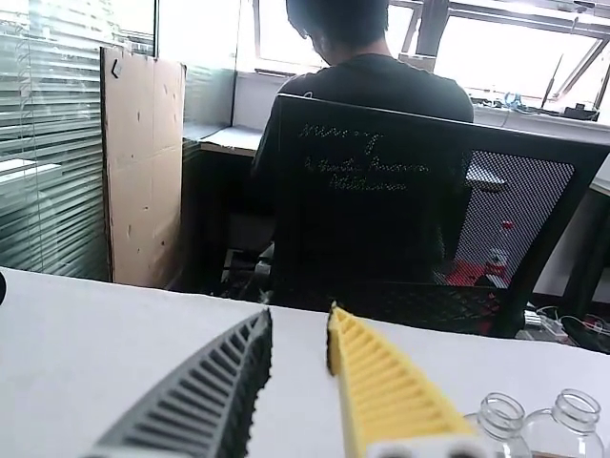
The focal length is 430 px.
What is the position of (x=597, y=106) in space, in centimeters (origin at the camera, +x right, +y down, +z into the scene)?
(119.0, -50.6, 175.9)

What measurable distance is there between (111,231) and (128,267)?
114 mm

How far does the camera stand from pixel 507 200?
0.66m

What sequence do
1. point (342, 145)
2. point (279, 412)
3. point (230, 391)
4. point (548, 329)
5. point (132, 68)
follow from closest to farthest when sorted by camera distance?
point (230, 391), point (279, 412), point (342, 145), point (132, 68), point (548, 329)

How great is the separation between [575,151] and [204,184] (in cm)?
107.5

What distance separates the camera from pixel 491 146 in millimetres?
617

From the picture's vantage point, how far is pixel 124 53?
32.89 inches

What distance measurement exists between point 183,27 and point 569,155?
0.96m

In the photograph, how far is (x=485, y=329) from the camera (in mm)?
750

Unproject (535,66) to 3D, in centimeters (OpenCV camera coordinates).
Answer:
(92.5, -66.3, 174.5)

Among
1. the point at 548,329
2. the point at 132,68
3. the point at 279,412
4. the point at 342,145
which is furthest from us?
the point at 548,329

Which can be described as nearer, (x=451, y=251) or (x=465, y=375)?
(x=465, y=375)

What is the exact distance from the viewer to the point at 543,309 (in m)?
1.84

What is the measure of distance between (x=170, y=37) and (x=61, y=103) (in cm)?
42.1

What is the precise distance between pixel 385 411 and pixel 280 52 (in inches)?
70.91

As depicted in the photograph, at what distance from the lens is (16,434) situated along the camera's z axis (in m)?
0.28

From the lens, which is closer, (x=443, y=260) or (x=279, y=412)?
(x=279, y=412)

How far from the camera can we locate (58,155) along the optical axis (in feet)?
2.47

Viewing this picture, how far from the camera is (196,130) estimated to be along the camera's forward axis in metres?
1.31

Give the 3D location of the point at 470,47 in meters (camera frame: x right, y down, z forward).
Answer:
(0.661, -0.737, 1.742)

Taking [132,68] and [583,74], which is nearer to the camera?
[132,68]

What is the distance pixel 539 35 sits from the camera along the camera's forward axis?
1.70m

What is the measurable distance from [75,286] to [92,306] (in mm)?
46
